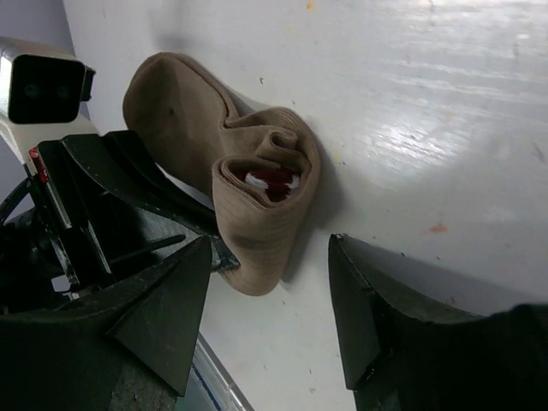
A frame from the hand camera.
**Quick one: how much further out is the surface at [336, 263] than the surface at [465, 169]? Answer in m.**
0.030

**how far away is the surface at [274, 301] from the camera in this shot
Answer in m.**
0.212

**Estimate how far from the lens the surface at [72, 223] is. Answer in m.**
0.186

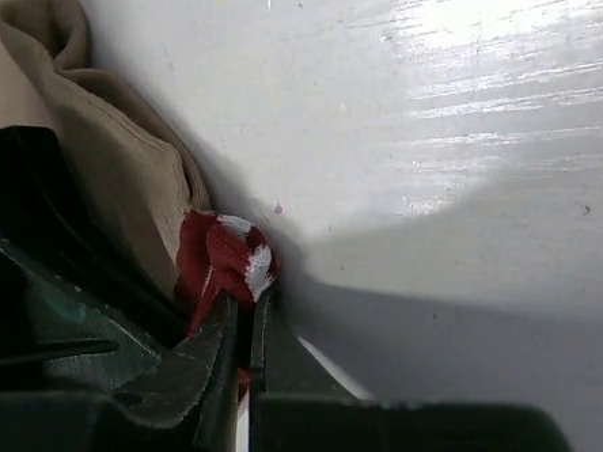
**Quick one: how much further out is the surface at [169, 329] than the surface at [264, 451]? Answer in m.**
0.127

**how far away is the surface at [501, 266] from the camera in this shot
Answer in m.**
0.094

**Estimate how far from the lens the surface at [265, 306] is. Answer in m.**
0.126

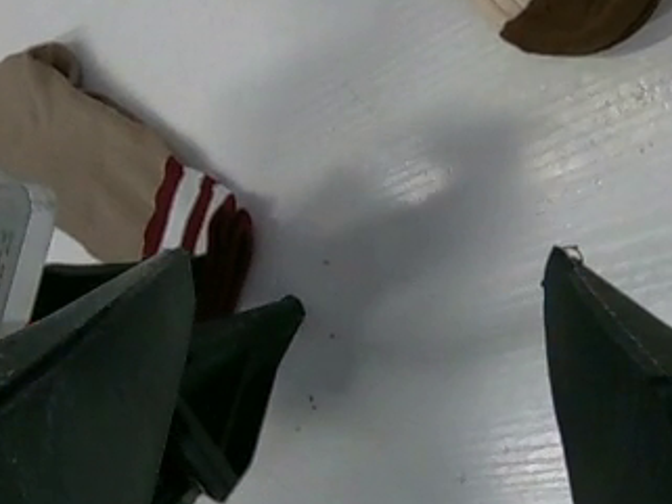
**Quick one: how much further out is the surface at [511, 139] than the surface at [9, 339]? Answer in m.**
0.187

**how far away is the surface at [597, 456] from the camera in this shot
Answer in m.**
0.109

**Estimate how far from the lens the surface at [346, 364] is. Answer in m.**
0.357

